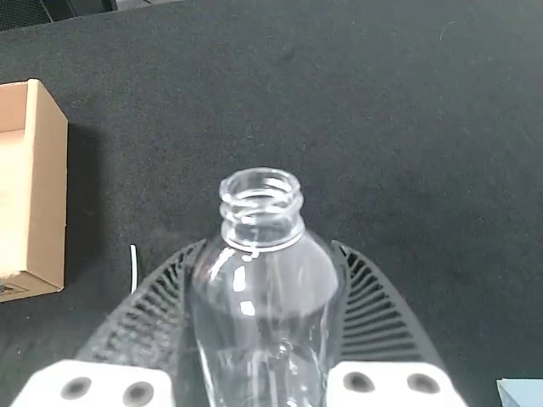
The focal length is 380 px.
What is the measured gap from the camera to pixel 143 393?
0.076 meters

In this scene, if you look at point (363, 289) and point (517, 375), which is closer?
point (363, 289)

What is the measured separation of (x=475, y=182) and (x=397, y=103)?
0.096 meters

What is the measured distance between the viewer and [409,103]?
0.348m

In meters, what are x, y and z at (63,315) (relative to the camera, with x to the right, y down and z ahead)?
(-0.143, 0.082, 0.272)

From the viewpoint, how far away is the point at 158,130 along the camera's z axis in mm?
340

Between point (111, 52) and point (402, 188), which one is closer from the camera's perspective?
point (402, 188)

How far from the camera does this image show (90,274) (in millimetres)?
285

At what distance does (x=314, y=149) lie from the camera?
1.078ft

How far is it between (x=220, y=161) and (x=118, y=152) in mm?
89

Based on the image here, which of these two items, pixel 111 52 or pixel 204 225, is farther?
pixel 111 52

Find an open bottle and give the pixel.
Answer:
[263,297]

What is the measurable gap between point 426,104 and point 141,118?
256 mm

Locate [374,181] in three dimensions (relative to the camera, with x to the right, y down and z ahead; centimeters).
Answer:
(8.8, -1.5, 31.4)

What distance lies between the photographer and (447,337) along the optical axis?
0.260 meters

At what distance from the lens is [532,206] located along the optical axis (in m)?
0.302

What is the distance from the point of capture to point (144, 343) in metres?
0.088

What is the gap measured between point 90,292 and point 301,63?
0.271m
